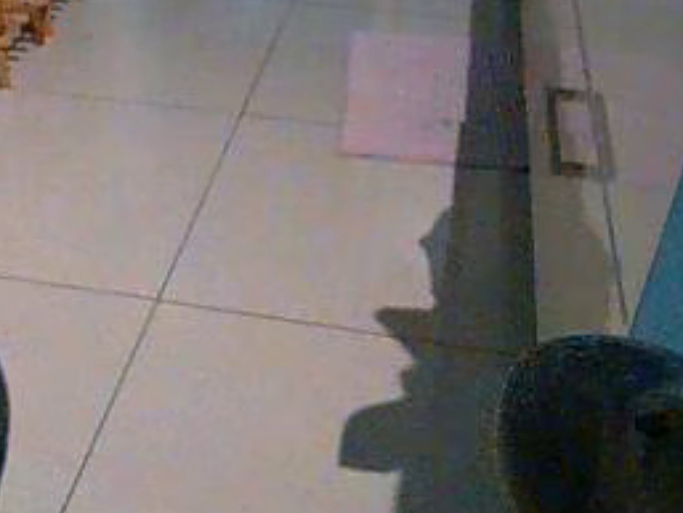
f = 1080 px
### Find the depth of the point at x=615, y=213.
roughly 85.3 cm

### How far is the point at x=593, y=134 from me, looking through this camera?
roughly 99.9 cm

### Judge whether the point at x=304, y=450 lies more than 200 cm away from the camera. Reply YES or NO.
NO

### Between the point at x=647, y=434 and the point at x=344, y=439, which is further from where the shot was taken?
the point at x=344, y=439

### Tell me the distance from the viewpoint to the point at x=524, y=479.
roughly 10.3 cm

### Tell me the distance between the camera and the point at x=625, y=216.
roughly 81.5 cm

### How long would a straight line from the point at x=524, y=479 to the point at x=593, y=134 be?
roughly 92.7 cm

